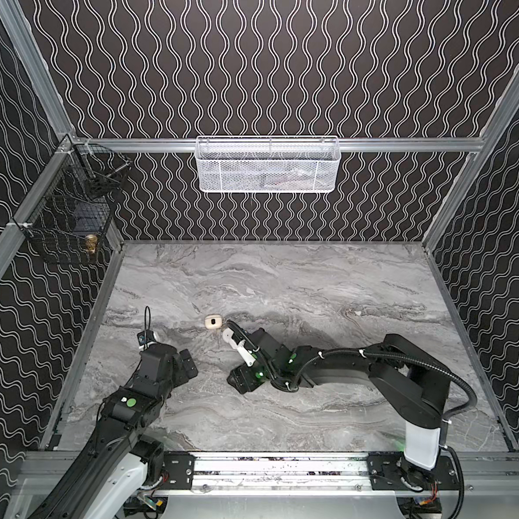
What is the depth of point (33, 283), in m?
0.800
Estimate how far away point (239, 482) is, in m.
0.752
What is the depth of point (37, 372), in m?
0.820
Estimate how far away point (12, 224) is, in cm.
70.1
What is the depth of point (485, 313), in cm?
95.5
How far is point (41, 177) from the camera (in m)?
0.822
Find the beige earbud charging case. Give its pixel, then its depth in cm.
(212, 322), 99.2 cm
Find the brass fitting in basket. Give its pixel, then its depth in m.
(91, 239), 0.833 m
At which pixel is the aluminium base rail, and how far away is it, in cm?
(215, 473), 77.2 cm
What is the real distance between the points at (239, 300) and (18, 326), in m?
0.587
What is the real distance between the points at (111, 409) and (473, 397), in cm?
56.2
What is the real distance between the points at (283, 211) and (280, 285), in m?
0.273
